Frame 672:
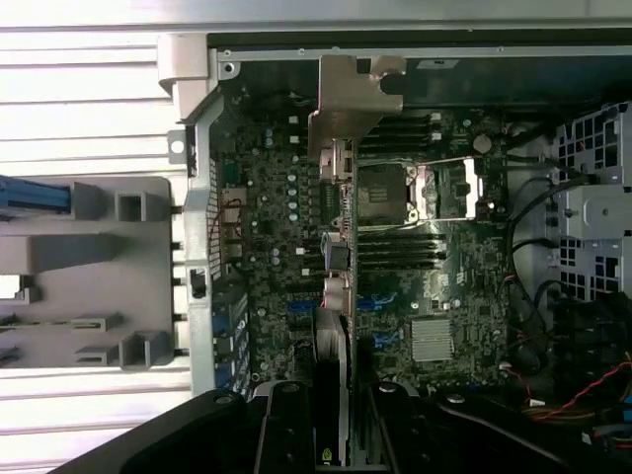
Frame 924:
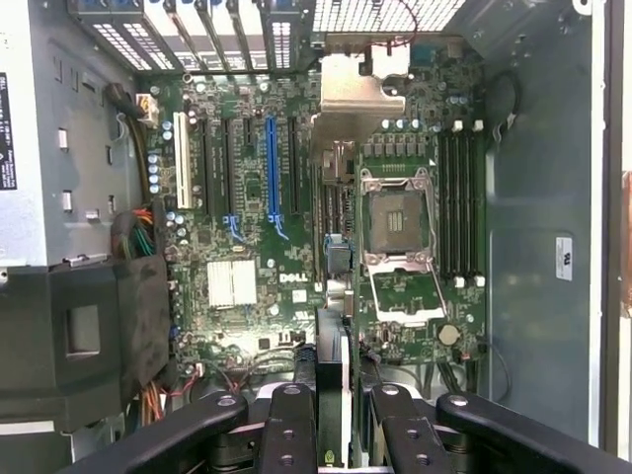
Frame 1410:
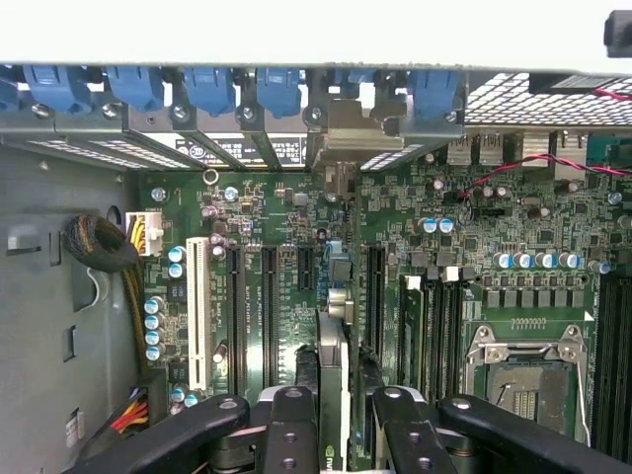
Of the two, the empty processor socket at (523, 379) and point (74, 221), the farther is the empty processor socket at (523, 379).
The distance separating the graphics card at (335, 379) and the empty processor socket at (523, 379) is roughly 159 mm.
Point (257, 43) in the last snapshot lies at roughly 75 mm from the camera.
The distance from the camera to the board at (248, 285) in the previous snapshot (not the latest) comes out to 365 mm.
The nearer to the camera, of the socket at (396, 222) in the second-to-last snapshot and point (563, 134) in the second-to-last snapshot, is point (563, 134) in the second-to-last snapshot.
